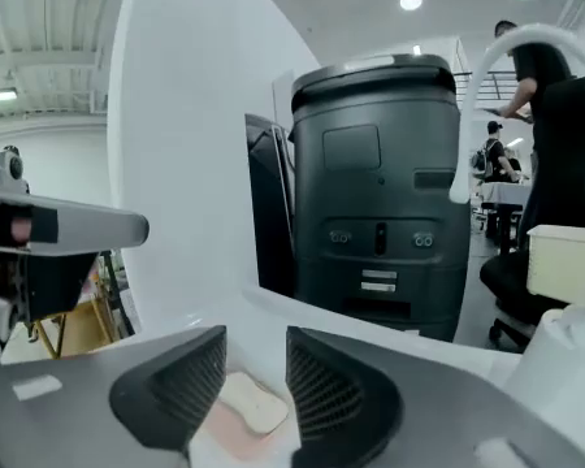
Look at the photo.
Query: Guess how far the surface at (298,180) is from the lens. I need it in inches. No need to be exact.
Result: 25 inches
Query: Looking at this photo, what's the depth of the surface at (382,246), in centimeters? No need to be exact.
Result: 52 centimeters
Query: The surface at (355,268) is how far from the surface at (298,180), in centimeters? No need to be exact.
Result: 32 centimeters
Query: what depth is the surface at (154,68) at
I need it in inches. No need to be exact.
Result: 8 inches
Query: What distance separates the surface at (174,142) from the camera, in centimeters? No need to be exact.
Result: 24 centimeters
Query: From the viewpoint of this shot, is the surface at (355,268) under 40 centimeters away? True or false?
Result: False
